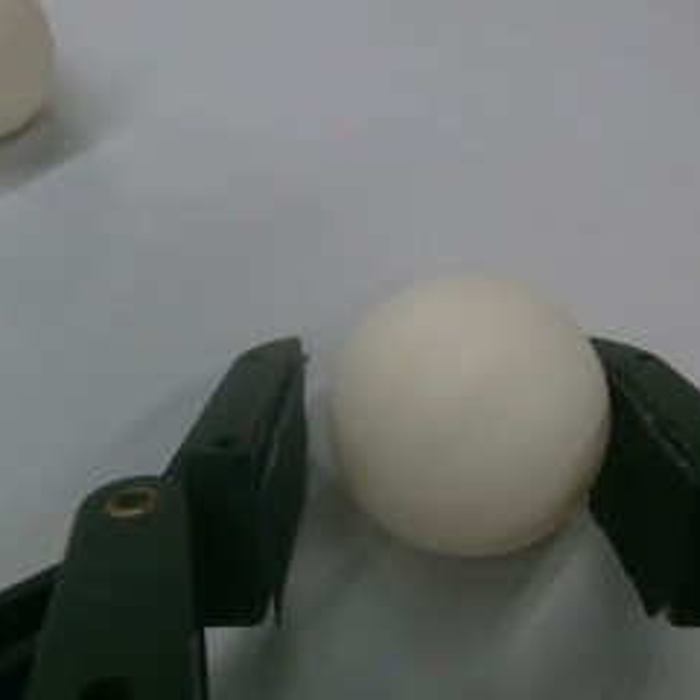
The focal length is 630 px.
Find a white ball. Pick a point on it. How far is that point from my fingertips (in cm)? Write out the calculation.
Where the fingertips would meet: pixel (437, 386), depth ≈ 11.2 cm
White ball: pixel (471, 406), depth ≈ 6.6 cm
Ahead = object depth − fingertip depth = 6.6 − 11.2 = -4.6 cm
Right of the fingertips ≈ -0.1 cm
Down from the fingertips ≈ -0.1 cm
Straight-line distance = √(ahead² + right² + down²) = √((-4.6)² + (-0.1)² + (-0.1)²) = 4.6 cm
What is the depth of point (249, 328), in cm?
12.0
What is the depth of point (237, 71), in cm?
16.0
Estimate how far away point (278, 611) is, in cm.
8.9
